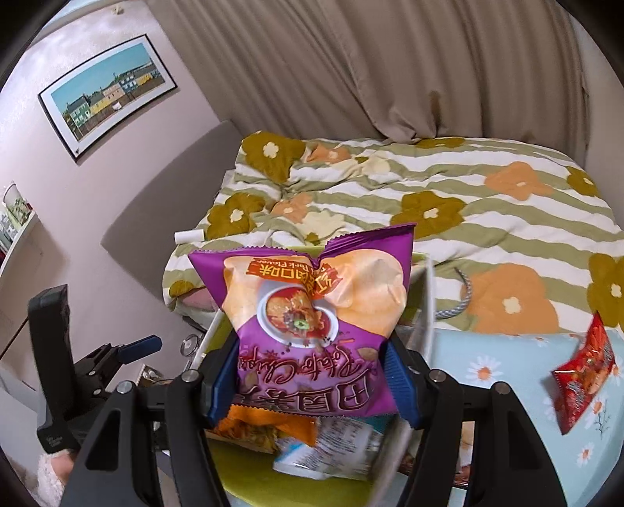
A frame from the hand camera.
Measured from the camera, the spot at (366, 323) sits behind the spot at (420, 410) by 0.03 m.
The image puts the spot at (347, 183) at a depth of 0.92 m.
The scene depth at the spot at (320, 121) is 1.20 m.
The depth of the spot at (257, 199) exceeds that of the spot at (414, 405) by 0.96 m.
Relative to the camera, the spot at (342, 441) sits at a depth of 0.18 m.
